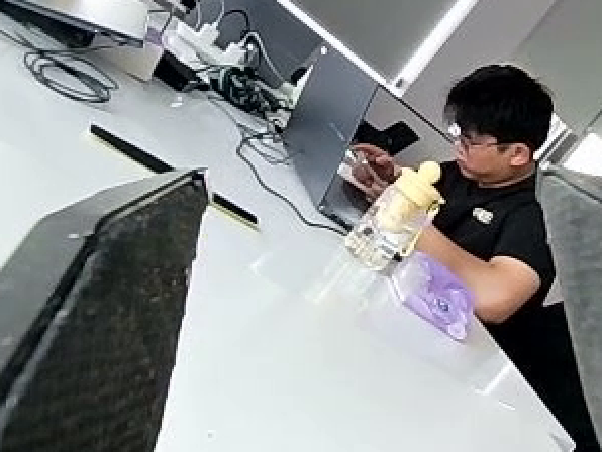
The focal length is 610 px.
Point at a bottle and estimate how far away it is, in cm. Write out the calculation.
Position in the image: (388, 227)
Edge pixels: (380, 198), (421, 229)
Apparent size = √((421 - 380)² + (229 - 198)²) = 51 px
Physical size ≈ 7.5 cm
Depth = focal length · physical size / apparent size = 610 · 7.5 / 51 = 89.7 cm
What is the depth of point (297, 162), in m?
1.094
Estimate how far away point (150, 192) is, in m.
0.081
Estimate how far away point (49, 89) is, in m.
0.660
